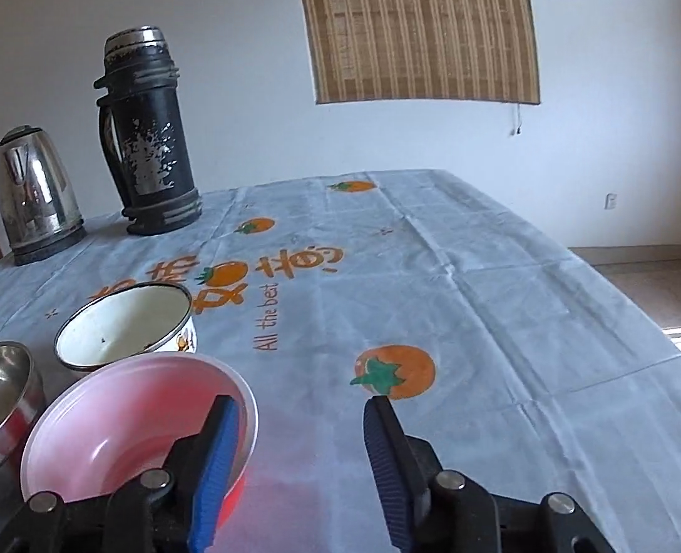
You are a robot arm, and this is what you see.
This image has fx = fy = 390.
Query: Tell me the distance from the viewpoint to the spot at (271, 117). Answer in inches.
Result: Approximately 65.8 in
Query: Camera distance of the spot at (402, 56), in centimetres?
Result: Approximately 160.8 cm
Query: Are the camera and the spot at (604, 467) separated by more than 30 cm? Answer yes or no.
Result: No
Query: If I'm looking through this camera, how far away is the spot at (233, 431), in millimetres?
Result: Approximately 107 mm
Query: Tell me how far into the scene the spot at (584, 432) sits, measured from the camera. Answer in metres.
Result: Approximately 0.177 m
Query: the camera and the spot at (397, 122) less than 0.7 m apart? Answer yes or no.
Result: No
